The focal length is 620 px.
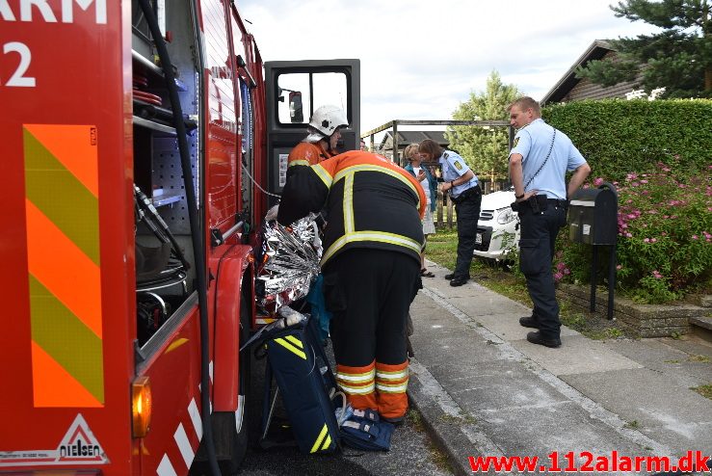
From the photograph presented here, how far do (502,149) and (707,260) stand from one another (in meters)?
38.5

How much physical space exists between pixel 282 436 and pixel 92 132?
2562 mm

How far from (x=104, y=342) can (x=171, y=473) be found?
58 cm

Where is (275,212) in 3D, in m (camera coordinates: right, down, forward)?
(-0.55, -0.18, 4.27)

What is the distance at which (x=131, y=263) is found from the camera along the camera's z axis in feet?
5.25

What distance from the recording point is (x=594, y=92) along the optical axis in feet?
75.8

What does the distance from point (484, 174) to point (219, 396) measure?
32.7m

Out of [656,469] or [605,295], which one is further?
[605,295]

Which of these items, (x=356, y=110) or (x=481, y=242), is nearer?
(x=356, y=110)

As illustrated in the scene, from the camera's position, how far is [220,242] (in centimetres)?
282

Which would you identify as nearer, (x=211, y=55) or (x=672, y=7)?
(x=211, y=55)

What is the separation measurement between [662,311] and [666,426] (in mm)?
1993

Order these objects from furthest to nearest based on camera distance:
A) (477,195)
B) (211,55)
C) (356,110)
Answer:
1. (477,195)
2. (356,110)
3. (211,55)

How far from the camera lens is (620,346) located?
5043 millimetres

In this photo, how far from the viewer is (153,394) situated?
1.71 metres

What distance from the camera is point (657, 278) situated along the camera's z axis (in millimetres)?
5633

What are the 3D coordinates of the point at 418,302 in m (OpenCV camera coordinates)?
(0.71, 0.72, 7.01)

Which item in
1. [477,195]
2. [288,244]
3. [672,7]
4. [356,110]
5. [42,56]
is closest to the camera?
[42,56]

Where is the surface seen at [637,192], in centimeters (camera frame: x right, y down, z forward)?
(282, -46, 623)

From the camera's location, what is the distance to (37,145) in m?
1.48

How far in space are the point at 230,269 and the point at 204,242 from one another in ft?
1.22

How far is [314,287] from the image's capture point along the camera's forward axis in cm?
404

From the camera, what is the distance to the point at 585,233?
5.63 meters
